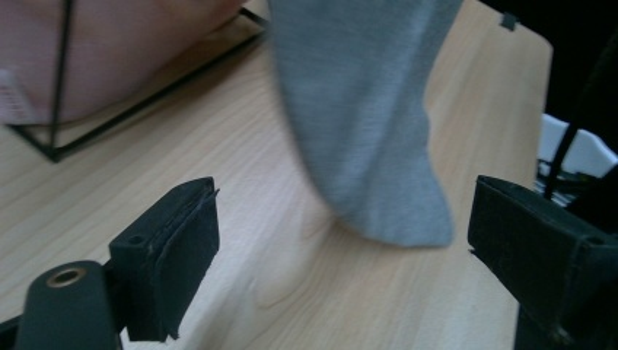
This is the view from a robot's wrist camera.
Which sits closer to the camera, the spot at 175,102 or the spot at 22,43, in this frame? Reply in plain English. the spot at 22,43
Can you tell how far the spot at 50,236 is from the camera? Reply in plain English. About 144 millimeters.
Let me know the depth of the spot at 162,330. Reply in plain English. I'd say 67 millimeters.
How much depth separates the spot at 416,184 from the spot at 509,153? Reply in plain English. I'd say 50 millimeters.
What depth does the camera see the spot at 454,120 at? Reply in plain English. Its depth is about 273 millimeters.
What is the Euclidean distance between the spot at 416,184 and the spot at 162,330? Reply in plain English. Estimated: 187 millimeters.
